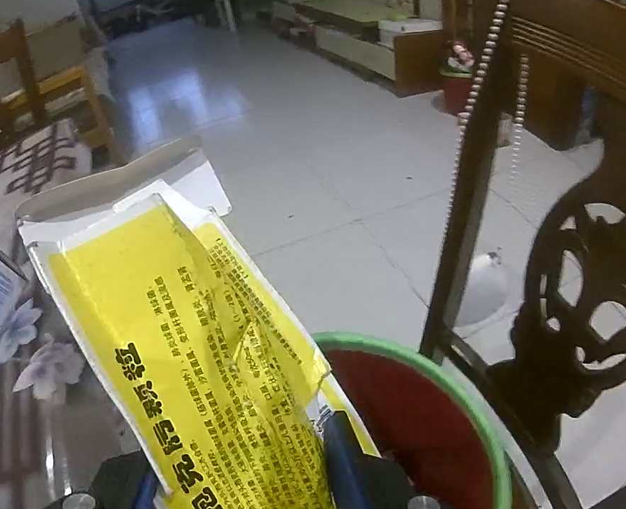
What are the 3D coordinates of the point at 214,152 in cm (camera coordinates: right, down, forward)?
(-46.3, -50.1, 204.5)

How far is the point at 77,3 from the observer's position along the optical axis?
2806mm

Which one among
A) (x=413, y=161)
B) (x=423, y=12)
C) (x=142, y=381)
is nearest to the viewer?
(x=142, y=381)

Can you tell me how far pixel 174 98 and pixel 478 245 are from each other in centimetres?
220.2

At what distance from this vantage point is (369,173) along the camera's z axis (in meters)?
1.77

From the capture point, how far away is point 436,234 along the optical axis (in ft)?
4.84

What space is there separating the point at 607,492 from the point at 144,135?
102.82 inches

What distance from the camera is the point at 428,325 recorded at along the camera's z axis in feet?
1.90

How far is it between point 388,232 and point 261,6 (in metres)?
3.63

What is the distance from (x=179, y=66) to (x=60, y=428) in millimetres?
3607

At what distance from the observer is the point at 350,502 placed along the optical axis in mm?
81

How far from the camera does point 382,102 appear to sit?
2310mm

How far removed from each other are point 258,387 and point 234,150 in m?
2.03

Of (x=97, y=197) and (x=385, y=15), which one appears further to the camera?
(x=385, y=15)

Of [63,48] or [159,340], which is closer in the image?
[159,340]

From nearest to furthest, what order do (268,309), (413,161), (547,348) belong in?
(268,309)
(547,348)
(413,161)

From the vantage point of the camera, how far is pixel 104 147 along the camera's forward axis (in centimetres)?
213.2

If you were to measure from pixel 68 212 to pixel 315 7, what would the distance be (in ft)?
10.44

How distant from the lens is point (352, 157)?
1.88 metres

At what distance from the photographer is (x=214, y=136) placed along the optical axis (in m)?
2.17

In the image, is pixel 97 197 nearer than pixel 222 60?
Yes

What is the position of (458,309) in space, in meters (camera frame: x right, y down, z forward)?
(0.199, 0.069, 0.570)

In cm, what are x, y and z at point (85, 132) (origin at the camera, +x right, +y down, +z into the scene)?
(-109.2, -64.2, 190.8)
